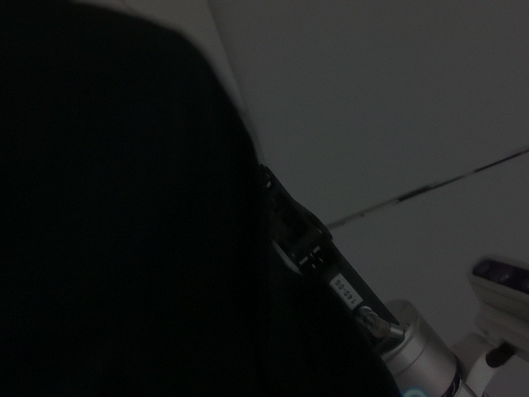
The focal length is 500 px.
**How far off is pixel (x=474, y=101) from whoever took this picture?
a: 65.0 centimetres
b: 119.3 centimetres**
a

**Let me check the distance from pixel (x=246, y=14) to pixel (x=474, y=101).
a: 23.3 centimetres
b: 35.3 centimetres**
b

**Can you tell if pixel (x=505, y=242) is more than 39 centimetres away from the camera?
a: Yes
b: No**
a

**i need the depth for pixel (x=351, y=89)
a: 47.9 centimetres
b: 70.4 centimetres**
b

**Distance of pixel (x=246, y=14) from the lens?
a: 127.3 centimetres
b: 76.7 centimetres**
b

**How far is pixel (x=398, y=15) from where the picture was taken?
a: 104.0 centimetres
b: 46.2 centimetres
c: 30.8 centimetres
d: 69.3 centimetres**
d

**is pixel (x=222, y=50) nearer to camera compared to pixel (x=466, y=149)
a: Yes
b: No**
b

